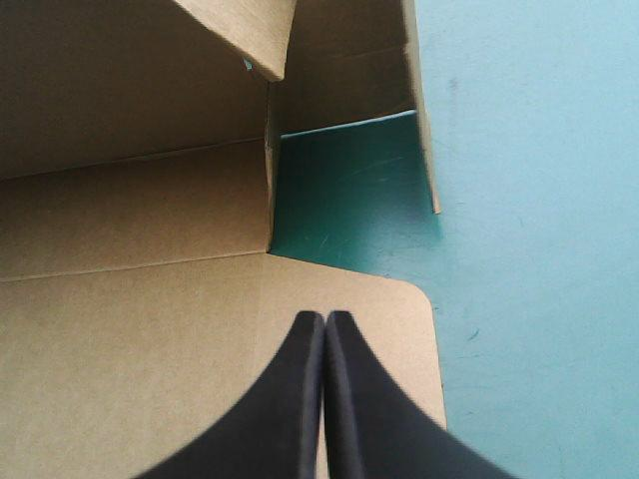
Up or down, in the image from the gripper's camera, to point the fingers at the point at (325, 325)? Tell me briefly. Pointing the TCP at the point at (325, 325) means moving it in the image up.
